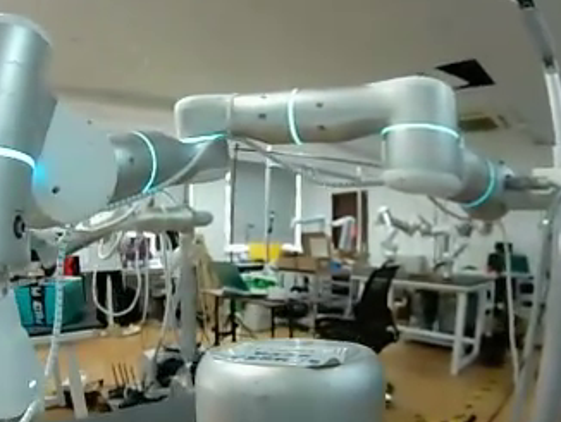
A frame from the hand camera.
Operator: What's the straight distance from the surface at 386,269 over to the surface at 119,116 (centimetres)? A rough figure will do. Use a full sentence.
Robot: The surface at 119,116 lies at a distance from the surface at 386,269 of about 335 centimetres.
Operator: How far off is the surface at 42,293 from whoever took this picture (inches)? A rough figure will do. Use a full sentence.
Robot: Seen from the camera, the surface at 42,293 lies at a depth of 45 inches.
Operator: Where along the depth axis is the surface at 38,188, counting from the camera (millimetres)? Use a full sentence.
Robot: Looking through the camera, the surface at 38,188 is about 248 millimetres away.
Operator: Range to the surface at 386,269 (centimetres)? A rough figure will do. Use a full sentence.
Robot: In this image, the depth of the surface at 386,269 is roughly 223 centimetres.
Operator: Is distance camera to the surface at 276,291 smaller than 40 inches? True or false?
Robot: False.
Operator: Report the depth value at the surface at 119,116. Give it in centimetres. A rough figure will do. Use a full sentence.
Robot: The surface at 119,116 has a depth from the camera of 384 centimetres.
